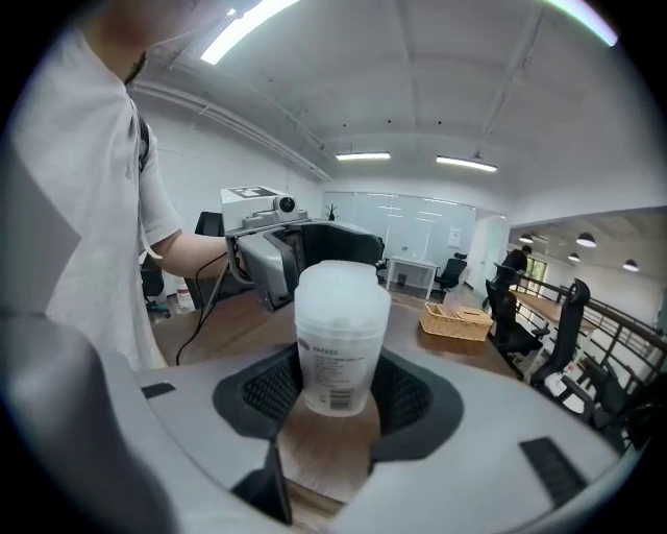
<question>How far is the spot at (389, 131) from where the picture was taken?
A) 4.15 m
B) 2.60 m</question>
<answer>B</answer>
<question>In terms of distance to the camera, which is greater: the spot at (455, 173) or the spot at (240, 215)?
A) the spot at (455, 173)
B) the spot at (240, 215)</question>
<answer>A</answer>
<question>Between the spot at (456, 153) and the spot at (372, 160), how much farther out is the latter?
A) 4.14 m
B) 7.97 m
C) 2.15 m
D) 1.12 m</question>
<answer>D</answer>
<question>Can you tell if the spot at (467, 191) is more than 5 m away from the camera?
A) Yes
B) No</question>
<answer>B</answer>
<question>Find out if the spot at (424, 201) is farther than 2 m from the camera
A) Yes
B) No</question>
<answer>A</answer>
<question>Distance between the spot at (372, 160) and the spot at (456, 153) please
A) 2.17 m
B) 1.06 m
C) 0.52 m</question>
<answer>A</answer>
